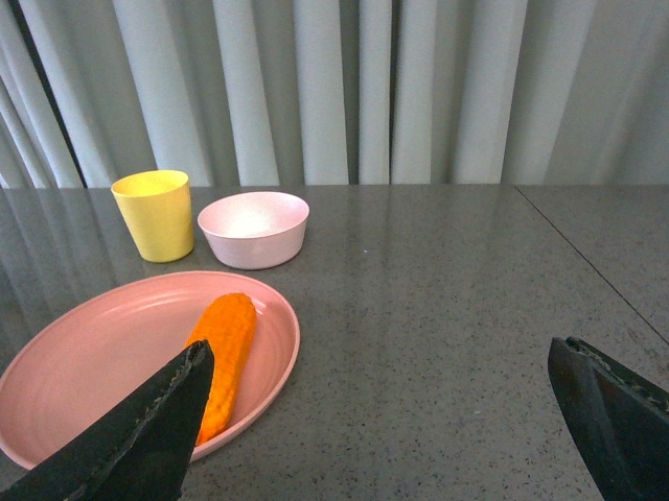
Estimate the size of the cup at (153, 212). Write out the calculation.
Actual span ≈ 10.3 cm
Opposite edges: (148, 171), (159, 262)
Span in the image = √((159 - 148)² + (262 - 171)²) = 92 px
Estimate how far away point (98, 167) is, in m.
0.637
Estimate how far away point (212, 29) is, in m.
0.561
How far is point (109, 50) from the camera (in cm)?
57.3
